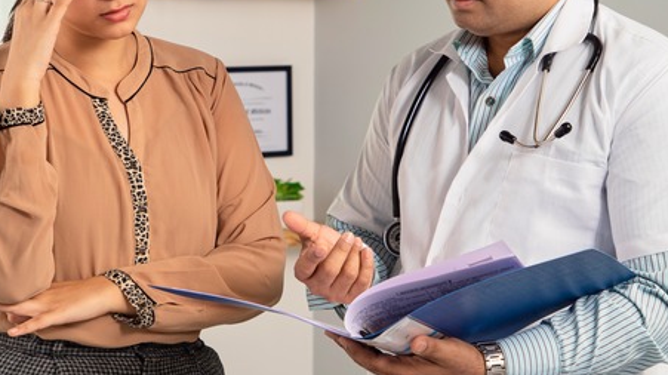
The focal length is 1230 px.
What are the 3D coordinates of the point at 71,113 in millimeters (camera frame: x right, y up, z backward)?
(-404, 114, -1892)

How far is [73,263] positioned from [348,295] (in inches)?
17.3

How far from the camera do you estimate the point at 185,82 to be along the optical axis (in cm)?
203

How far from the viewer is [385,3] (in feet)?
11.9

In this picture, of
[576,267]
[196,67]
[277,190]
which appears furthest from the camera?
[277,190]

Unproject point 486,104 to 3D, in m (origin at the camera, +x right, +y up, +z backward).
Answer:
(0.22, 0.12, -1.80)

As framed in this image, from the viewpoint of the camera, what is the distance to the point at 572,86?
1692 mm

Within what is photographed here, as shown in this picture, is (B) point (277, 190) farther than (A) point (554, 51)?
Yes

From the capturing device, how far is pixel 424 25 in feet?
11.5

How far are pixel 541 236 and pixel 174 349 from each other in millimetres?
636

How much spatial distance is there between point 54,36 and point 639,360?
3.05 ft

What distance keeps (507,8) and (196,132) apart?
57cm

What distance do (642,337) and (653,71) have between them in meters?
0.35

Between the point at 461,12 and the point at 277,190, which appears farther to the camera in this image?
the point at 277,190

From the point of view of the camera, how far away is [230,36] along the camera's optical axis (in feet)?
11.9

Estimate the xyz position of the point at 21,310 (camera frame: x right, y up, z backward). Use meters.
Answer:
(-0.45, -0.18, -1.79)

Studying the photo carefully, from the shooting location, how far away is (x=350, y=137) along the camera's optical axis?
374 centimetres

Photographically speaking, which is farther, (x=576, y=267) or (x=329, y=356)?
(x=329, y=356)

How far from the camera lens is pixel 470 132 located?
1.81 m

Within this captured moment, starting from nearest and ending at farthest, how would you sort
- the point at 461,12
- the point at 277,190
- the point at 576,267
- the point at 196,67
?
the point at 576,267, the point at 461,12, the point at 196,67, the point at 277,190

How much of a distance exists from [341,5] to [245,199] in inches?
71.5

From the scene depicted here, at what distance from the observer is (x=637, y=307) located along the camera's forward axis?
1.57 metres

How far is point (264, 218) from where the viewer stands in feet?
6.73
